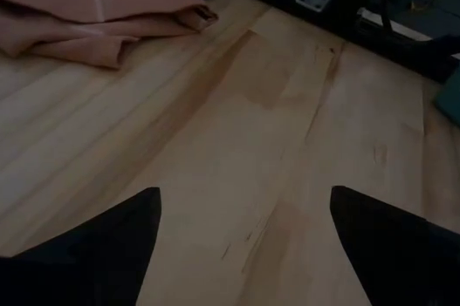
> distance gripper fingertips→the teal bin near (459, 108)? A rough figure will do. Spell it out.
Forty-two centimetres.
